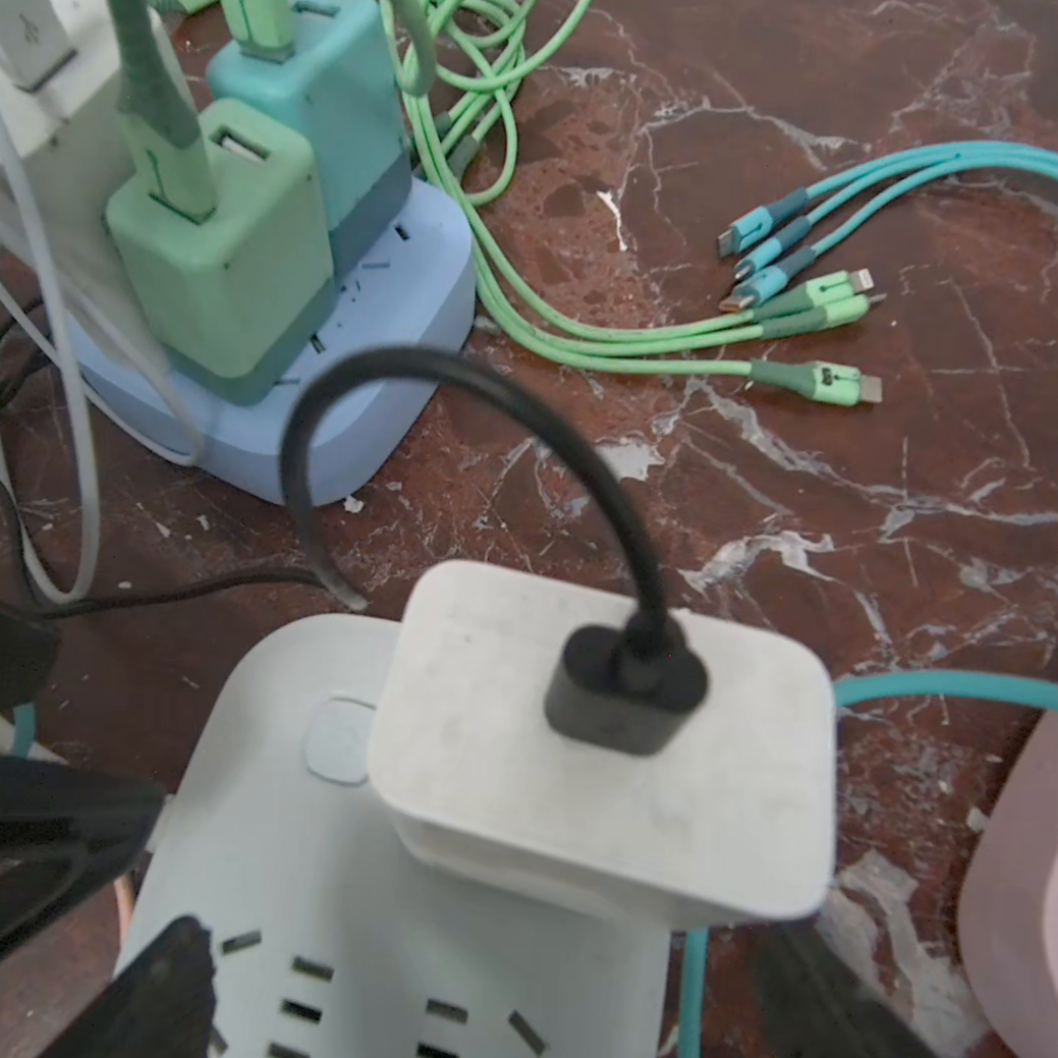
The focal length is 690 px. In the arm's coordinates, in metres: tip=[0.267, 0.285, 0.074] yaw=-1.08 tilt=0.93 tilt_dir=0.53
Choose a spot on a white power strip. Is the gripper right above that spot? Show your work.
White power strip: pixel (370, 999)
Where the gripper would land: (478, 944)
Error right in the picture ≈ -0.019 m
Error up in the picture ≈ -0.008 m
Picture right, in the arm's axes = (cos(yaw), sin(yaw)) = (cos(-1.08), sin(-1.08)) = (0.471, -0.882)
Picture up, in the arm's axes = (-sin(yaw), cos(yaw)) = (0.882, 0.471)
Move = error right × picture right + error up × picture up = -0.019 × (0.471, -0.882) + (-0.008) × (0.882, 0.471) = (-0.016, 0.013) m
New position = tip + move = (0.267, 0.285) + (-0.016, 0.013) = (0.251, 0.298) m
Distance to move = √((-0.016)² + 0.013²) = 0.021 m
Lined up (within 0.02 m)? 0.021 ≥ 0.02, so no
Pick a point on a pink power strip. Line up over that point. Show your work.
Pink power strip: pixel (1057, 841)
Where the gripper would land: (478, 944)
Error right in the picture ≈ 0.111 m
Error up in the picture ≈ 0.014 m
Picture right, in the arm's axes = (cos(yaw), sin(yaw)) = (cos(-1.08), sin(-1.08)) = (0.471, -0.882)
Picture up, in the arm's axes = (-sin(yaw), cos(yaw)) = (0.882, 0.471)
Move = error right × picture right + error up × picture up = 0.111 × (0.471, -0.882) + 0.014 × (0.882, 0.471) = (0.065, -0.091) m
New position = tip + move = (0.267, 0.285) + (0.065, -0.091) = (0.332, 0.194) m
Distance to move = √(0.065² + (-0.091)²) = 0.112 m
Lined up before the move (within 0.02 m)? 0.112 ≥ 0.02, so no
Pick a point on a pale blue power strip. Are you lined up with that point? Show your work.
Pale blue power strip: pixel (438, 281)
Where the gripper would land: (478, 944)
Error right in the picture ≈ -0.009 m
Error up in the picture ≈ 0.150 m
Picture right, in the arm's axes = (cos(yaw), sin(yaw)) = (cos(-1.08), sin(-1.08)) = (0.471, -0.882)
Picture up, in the arm's axes = (-sin(yaw), cos(yaw)) = (0.882, 0.471)
Move = error right × picture right + error up × picture up = -0.009 × (0.471, -0.882) + 0.150 × (0.882, 0.471) = (0.128, 0.079) m
New position = tip + move = (0.267, 0.285) + (0.128, 0.079) = (0.395, 0.364) m
Distance to move = √(0.128² + 0.079²) = 0.150 m
Lined up (within 0.02 m)? 0.150 ≥ 0.02, so no
